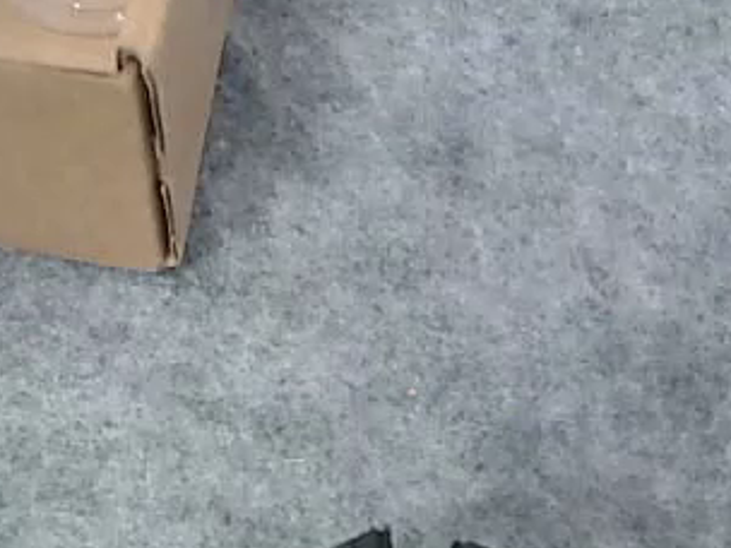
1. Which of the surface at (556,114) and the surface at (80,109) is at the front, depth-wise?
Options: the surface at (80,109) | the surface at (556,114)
the surface at (80,109)
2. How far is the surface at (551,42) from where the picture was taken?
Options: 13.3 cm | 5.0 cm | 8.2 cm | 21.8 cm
21.8 cm
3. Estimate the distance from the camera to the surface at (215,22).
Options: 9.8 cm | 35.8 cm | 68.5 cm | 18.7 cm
18.7 cm
